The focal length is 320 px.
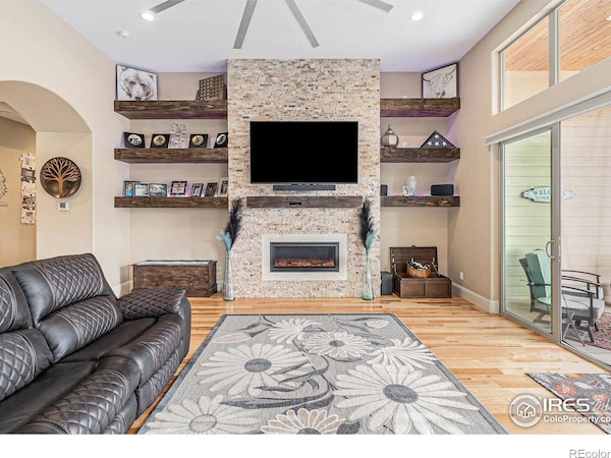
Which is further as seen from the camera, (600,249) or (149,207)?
(149,207)

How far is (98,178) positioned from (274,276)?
281cm

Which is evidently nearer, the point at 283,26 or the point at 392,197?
the point at 283,26

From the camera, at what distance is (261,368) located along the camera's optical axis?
257 cm

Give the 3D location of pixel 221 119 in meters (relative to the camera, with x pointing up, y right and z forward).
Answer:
(1.76, -1.35, 5.18)

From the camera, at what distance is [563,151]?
117 inches

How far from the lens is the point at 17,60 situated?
10.4ft

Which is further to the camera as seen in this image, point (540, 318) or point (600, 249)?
point (540, 318)

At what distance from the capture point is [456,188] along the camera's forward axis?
497cm

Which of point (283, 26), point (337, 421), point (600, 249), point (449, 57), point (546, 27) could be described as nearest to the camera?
point (337, 421)

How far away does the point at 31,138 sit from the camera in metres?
5.72

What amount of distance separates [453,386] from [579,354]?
1453mm

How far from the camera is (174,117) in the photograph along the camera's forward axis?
16.8ft

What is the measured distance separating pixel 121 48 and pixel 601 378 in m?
6.27

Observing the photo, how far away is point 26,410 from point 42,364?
468 millimetres

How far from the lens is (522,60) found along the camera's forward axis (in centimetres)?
358

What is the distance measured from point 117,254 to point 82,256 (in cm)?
259

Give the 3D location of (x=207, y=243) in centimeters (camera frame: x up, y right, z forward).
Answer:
(-24, -160, 526)

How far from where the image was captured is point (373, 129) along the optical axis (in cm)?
480

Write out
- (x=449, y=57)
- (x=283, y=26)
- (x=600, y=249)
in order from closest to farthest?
(x=600, y=249)
(x=283, y=26)
(x=449, y=57)

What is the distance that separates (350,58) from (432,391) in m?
4.41

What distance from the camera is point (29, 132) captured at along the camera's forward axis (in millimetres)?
5661

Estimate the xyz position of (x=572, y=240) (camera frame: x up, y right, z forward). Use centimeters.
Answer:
(-11, 246, 293)
